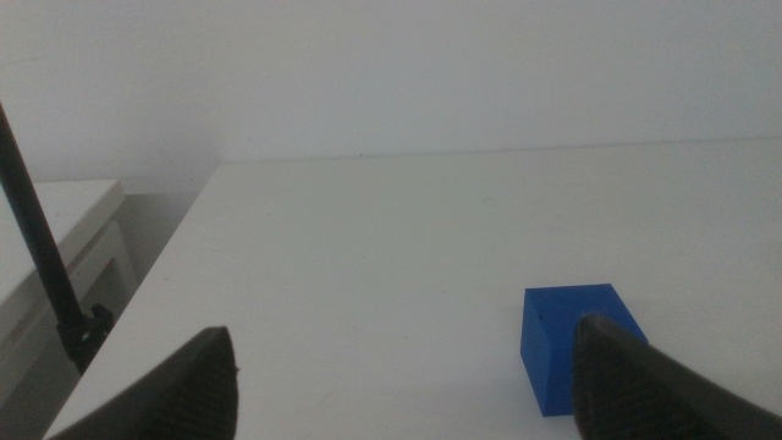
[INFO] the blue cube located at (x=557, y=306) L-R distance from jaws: right 3 inches
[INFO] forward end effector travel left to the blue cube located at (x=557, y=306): 7 inches
